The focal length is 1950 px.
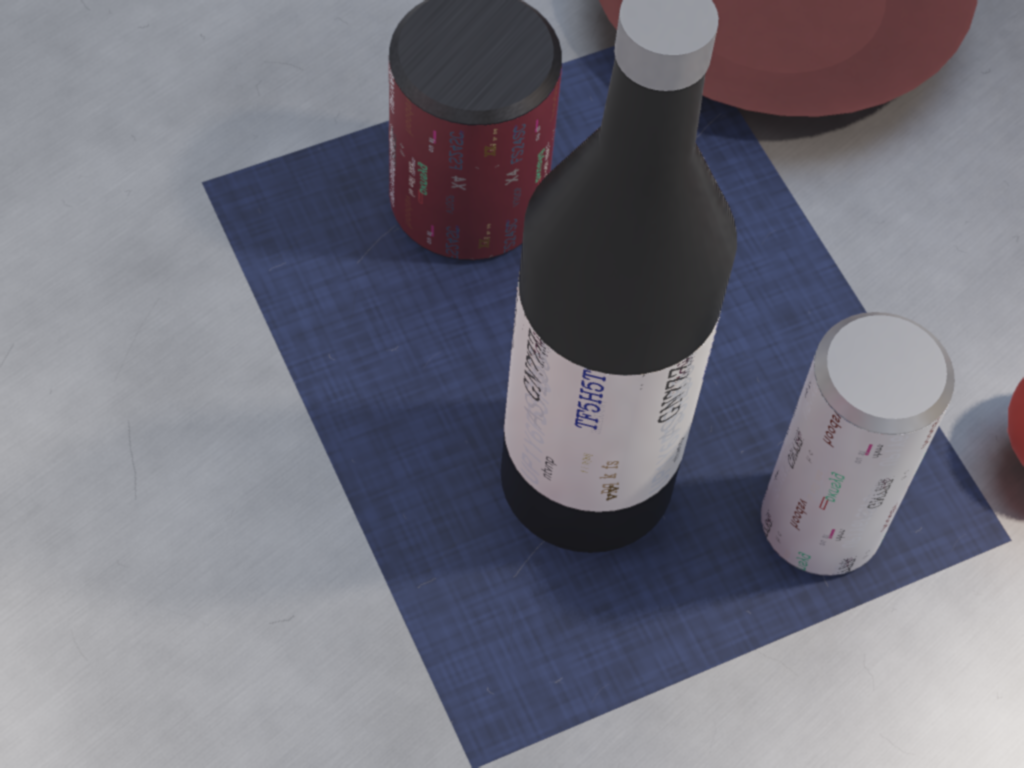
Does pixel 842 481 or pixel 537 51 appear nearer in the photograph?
pixel 842 481

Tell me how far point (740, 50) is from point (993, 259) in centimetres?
16.4

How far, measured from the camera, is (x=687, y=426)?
776mm

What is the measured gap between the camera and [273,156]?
3.050 feet

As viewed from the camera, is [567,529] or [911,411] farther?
[567,529]

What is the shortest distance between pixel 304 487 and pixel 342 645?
0.247 feet

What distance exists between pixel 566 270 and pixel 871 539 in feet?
0.705

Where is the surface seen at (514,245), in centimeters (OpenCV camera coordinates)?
(0.1, -6.4, 90.2)

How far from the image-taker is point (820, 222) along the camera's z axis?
92.6 centimetres

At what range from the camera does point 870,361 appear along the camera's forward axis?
0.730 m

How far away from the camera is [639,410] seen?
728mm

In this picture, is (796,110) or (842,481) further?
(796,110)

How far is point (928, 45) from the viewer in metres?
0.961

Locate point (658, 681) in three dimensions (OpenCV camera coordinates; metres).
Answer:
(0.060, 0.123, 0.805)

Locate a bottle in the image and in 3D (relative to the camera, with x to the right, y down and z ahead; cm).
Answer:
(619, 296), at (3.7, -3.0, 66.6)

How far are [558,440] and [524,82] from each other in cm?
16.2

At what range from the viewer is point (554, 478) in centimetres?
78.4

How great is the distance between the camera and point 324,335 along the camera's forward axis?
881 millimetres
